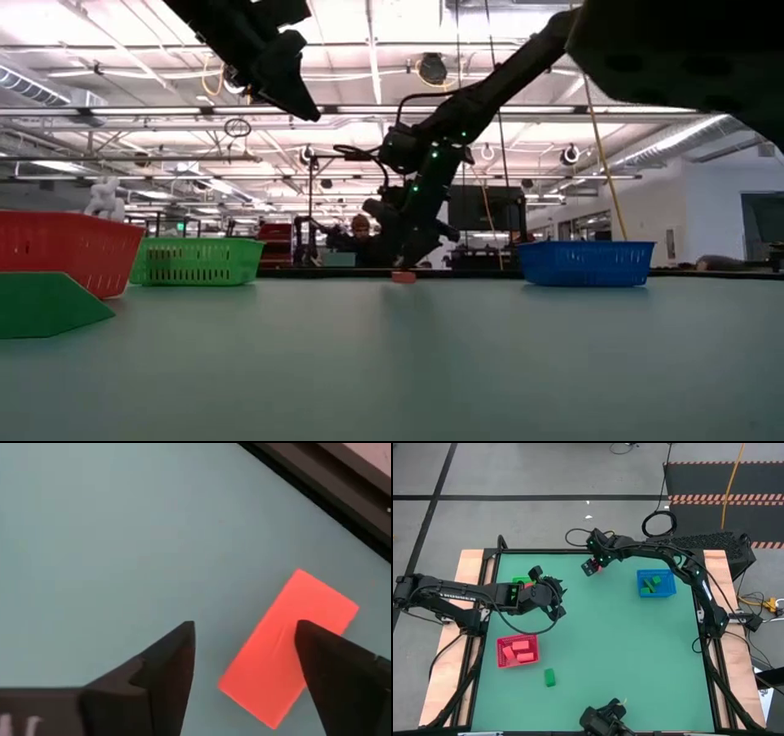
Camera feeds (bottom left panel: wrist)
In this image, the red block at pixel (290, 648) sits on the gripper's right.
